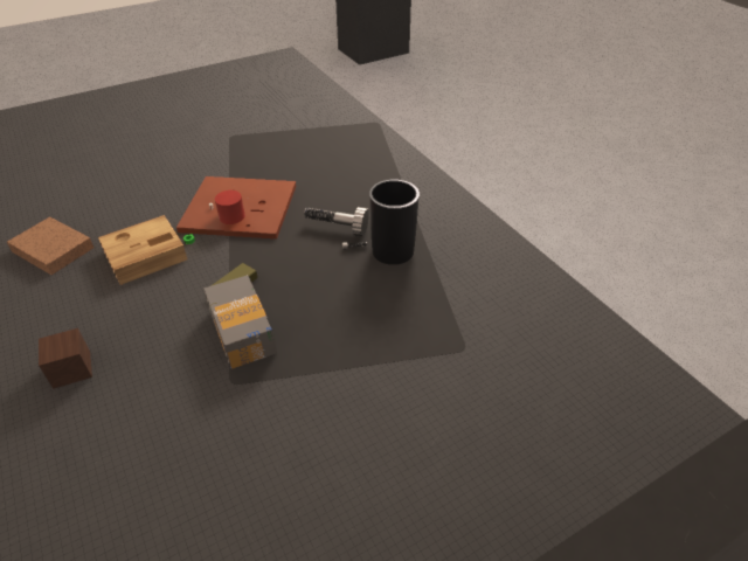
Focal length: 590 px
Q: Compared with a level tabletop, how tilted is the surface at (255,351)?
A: About 90 deg
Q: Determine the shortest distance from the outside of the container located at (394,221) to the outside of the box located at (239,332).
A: About 8.2 in
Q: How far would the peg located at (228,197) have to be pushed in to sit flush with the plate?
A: About 1.6 in
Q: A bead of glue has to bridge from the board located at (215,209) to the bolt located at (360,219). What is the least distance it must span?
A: About 1.7 in
